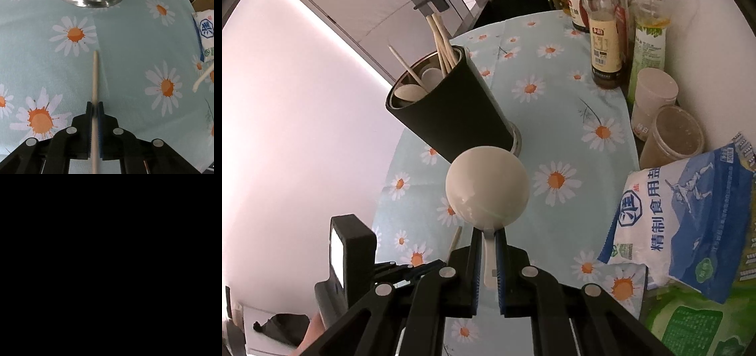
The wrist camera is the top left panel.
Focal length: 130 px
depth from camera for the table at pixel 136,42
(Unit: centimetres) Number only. 15.6
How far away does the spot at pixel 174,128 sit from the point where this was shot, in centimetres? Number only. 15.3
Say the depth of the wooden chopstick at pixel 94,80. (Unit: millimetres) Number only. 135
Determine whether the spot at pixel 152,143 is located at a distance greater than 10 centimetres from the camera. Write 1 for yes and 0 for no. 0
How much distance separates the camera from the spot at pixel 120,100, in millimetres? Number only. 140
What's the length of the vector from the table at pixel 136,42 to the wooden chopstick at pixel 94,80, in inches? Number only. 2.9
